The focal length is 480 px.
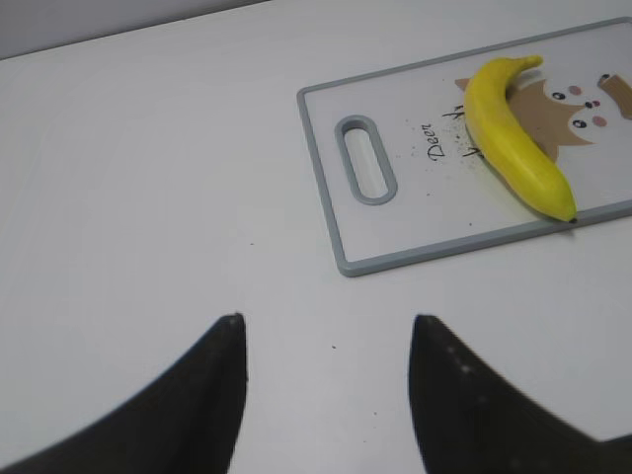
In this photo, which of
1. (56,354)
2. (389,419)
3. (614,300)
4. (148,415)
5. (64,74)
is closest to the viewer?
(148,415)

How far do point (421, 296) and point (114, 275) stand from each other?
254mm

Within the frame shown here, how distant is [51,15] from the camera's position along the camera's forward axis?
0.592 meters

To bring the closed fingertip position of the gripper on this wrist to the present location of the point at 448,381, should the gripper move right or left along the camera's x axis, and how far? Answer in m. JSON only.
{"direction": "right", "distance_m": 0.022}

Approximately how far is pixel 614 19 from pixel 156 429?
60.5 cm

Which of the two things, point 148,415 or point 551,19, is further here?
point 551,19

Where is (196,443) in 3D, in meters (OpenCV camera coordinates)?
(-0.020, 0.036, 0.079)

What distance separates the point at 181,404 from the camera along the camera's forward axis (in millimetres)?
79

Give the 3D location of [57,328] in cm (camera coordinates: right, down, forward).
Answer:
(-20.7, 8.5, 38.8)

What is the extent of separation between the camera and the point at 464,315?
35.5 cm

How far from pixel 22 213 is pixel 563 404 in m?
0.478

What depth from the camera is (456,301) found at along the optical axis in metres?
0.362

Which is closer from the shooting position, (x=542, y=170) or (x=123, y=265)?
(x=542, y=170)

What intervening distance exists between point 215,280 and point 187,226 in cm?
6.5

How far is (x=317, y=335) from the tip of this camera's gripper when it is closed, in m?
0.245

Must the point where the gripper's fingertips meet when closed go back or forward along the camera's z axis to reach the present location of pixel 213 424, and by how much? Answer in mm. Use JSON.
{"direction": "back", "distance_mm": 30}

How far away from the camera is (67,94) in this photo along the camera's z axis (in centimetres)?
55.9

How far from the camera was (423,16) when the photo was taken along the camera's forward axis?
1.851 ft

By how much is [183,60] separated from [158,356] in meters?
0.357

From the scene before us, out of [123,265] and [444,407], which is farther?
[123,265]

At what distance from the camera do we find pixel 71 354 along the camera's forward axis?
375mm

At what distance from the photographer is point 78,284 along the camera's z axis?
40.9 cm

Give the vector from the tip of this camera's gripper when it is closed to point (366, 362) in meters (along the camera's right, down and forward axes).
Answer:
(0.032, 0.068, 0.224)

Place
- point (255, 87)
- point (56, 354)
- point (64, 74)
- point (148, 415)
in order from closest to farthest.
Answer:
point (148, 415), point (56, 354), point (255, 87), point (64, 74)

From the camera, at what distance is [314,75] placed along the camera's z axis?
0.528 meters

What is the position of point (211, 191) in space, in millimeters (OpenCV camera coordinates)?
(-99, -28, 452)

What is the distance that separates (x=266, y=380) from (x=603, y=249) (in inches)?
10.70
